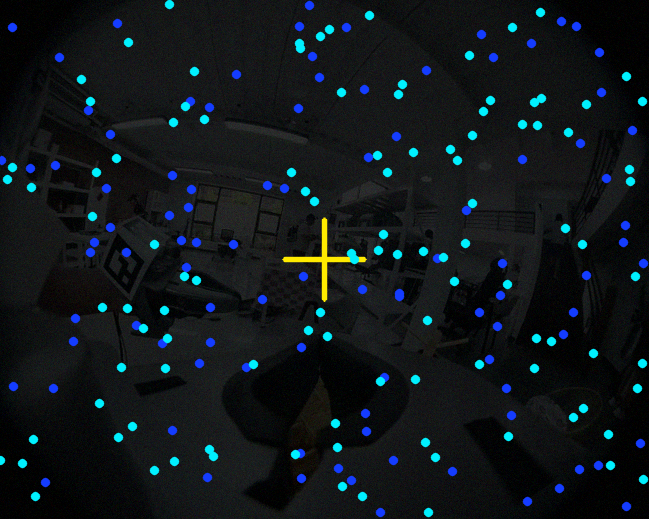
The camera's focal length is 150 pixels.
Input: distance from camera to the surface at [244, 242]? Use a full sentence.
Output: The distance from the camera to the surface at [244, 242] comes out to 4.96 meters.
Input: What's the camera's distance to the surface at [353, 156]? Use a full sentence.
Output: The surface at [353, 156] has a depth from the camera of 2.37 meters.
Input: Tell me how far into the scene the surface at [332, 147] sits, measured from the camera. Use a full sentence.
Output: The surface at [332, 147] has a depth from the camera of 2.21 meters.
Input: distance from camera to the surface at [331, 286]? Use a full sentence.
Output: The estimated depth of the surface at [331, 286] from the camera is 3.71 meters.
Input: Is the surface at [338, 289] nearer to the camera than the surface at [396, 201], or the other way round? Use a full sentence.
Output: Between the surface at [396, 201] and the surface at [338, 289], the one that comes first in depth is the surface at [396, 201].
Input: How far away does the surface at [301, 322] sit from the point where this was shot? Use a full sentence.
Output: The range from the camera to the surface at [301, 322] is 1.29 meters.
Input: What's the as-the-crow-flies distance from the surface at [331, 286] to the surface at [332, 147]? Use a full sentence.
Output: Going straight from the surface at [331, 286] to the surface at [332, 147] covers 2.94 meters.
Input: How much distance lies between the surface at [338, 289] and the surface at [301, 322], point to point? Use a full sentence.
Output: A string stretched from the surface at [338, 289] to the surface at [301, 322] would measure 2.25 meters.
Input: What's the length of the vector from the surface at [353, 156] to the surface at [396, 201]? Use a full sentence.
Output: The real-world distance between the surface at [353, 156] and the surface at [396, 201] is approximately 1.30 meters.
